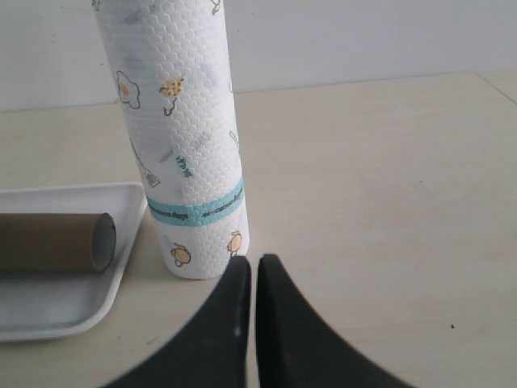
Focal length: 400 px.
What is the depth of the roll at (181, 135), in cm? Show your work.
Actual size ≈ 7.7 cm
Endpoints: (130, 141), (236, 130)
Apparent size = √((236 − 130)² + (141 − 130)²) = 107 px
Distance = focal length × actual size ÷ apparent size = 400 × 7.7 ÷ 107 = 28.8 cm
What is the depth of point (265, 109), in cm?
61.9
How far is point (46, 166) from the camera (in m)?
0.530
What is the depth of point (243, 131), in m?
0.568
